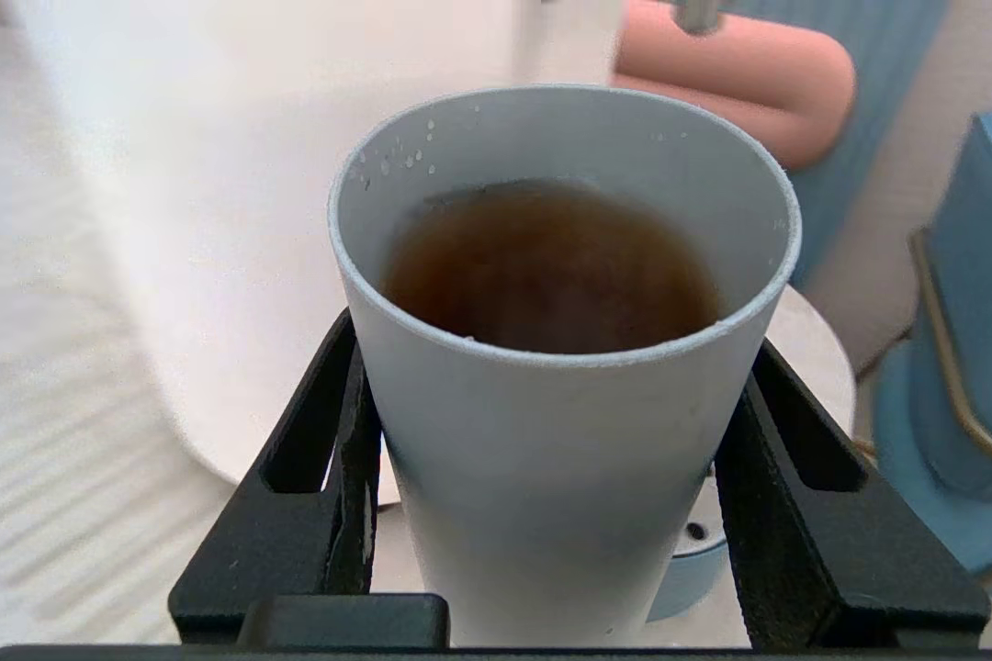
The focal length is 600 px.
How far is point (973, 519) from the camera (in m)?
0.715
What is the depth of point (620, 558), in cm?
9.0
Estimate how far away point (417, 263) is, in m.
0.111
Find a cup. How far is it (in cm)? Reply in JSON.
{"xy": [553, 446], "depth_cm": 6.9}
